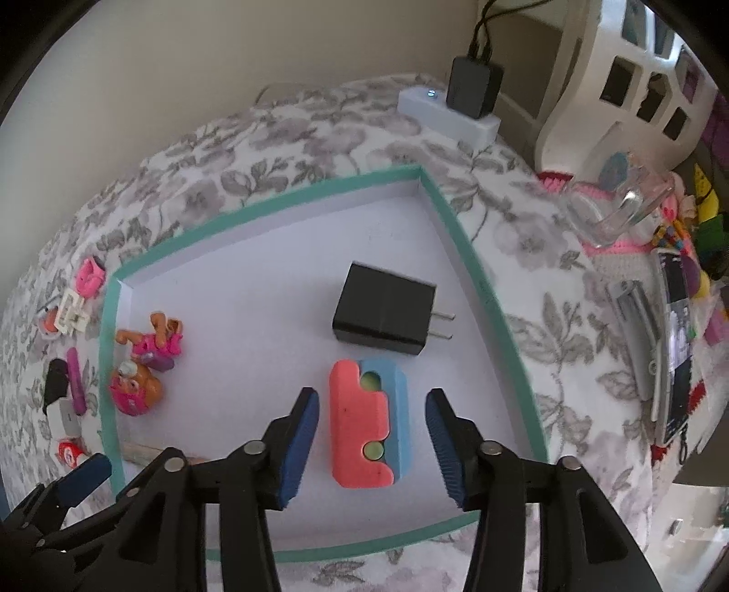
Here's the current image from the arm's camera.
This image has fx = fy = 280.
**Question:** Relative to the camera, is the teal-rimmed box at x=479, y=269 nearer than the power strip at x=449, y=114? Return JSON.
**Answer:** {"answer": true}

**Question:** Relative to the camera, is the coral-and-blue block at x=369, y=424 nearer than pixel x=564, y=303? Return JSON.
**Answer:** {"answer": true}

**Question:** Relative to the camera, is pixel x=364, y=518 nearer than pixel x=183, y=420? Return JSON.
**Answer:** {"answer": true}

